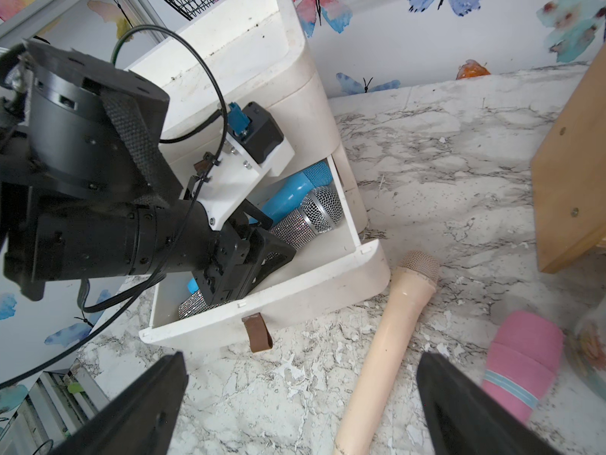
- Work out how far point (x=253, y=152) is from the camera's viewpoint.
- 181 mm
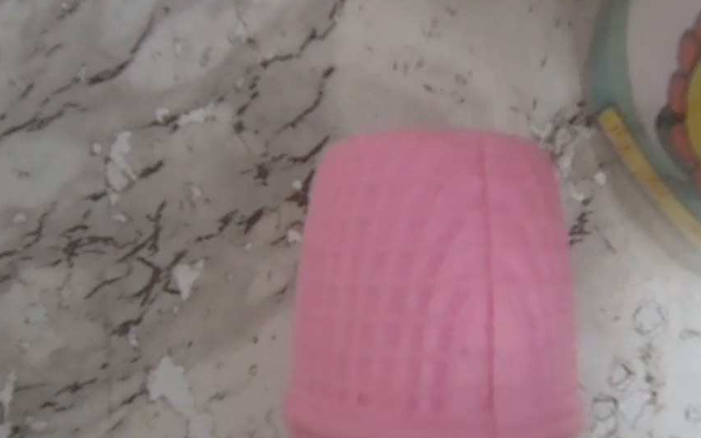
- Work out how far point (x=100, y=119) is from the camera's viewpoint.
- 120 mm
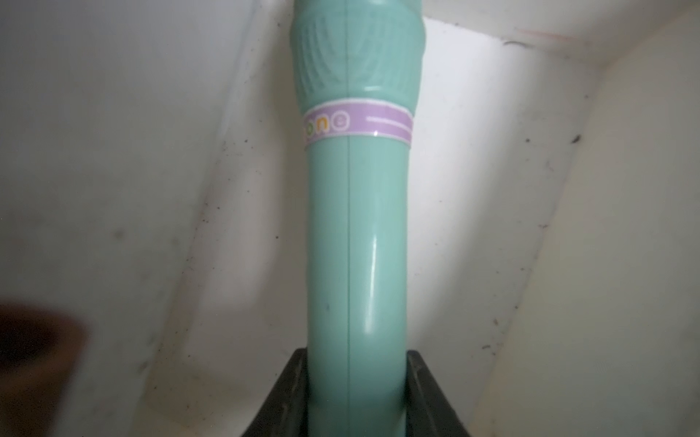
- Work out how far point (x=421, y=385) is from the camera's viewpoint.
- 72 mm
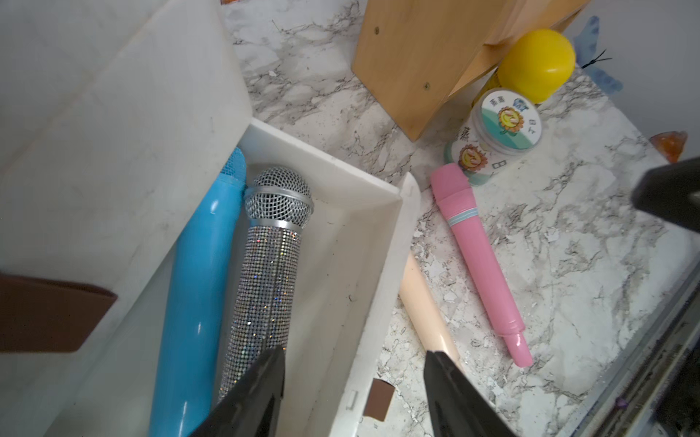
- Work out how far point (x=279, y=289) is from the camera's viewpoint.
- 158 mm
